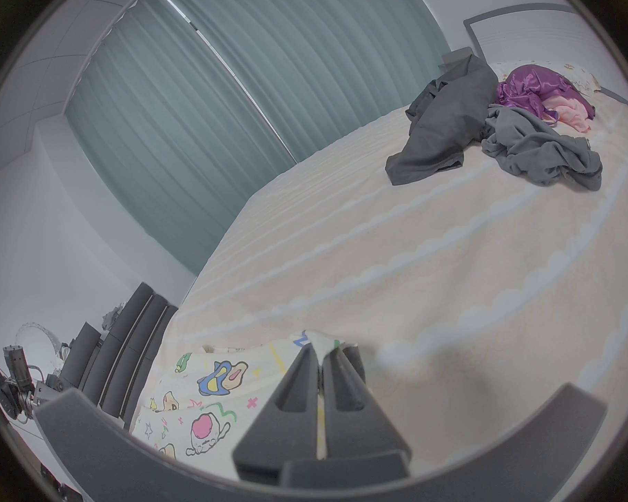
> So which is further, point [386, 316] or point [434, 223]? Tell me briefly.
In this photo, of point [386, 316] and point [434, 223], the more distant one is point [434, 223].
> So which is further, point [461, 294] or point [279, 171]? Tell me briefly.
In this photo, of point [461, 294] and point [279, 171], the more distant one is point [279, 171].
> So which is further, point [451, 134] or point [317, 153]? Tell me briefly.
In this photo, of point [451, 134] and point [317, 153], the more distant one is point [317, 153].
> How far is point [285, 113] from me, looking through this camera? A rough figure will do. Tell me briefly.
The camera sees point [285, 113] at a depth of 1059 millimetres.
